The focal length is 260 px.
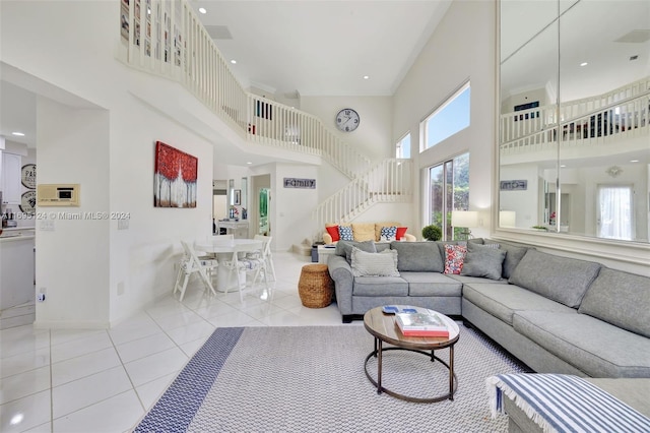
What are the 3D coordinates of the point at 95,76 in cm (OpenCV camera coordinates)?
(-222, -135, 254)

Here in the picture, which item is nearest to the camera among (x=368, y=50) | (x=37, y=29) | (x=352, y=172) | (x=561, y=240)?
(x=37, y=29)

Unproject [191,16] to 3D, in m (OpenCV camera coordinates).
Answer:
(-1.82, -2.72, 3.58)

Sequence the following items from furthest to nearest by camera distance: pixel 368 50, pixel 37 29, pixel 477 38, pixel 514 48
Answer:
pixel 368 50
pixel 477 38
pixel 514 48
pixel 37 29

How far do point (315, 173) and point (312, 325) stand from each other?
5514 mm

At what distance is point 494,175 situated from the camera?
3.65 m

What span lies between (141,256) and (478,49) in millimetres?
5547

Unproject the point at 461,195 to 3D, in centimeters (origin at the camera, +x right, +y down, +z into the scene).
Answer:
(248, -38, 476)

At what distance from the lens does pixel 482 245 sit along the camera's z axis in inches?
127

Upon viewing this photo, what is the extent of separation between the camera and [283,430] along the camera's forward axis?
1477 mm

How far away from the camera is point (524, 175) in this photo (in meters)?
3.14

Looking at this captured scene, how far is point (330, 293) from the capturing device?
3.38m

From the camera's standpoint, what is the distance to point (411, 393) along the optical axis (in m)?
1.77

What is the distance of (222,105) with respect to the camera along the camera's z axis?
4574mm

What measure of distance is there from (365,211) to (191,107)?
4884 millimetres

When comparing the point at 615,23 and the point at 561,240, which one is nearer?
the point at 615,23

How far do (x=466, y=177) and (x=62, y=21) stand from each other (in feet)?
17.5

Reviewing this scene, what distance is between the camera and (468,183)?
14.3 ft

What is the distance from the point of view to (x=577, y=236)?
2.49m

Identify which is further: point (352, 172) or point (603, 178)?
point (352, 172)

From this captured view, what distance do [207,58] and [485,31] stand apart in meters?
4.15

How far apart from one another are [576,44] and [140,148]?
4764 mm

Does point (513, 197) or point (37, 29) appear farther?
point (513, 197)
